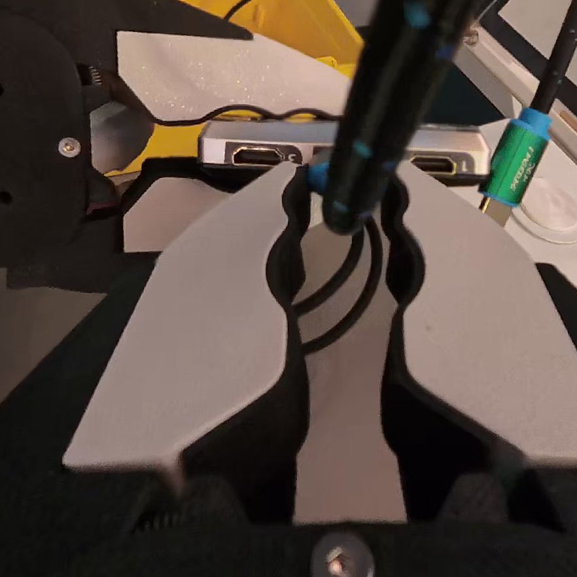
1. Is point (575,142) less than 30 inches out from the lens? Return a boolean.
true
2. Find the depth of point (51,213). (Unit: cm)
16.4 centimeters
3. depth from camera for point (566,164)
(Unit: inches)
19.9 inches
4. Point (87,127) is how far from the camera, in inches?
6.3 inches
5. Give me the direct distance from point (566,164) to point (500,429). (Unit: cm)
53.2 centimeters
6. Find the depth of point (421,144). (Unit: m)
0.151 meters
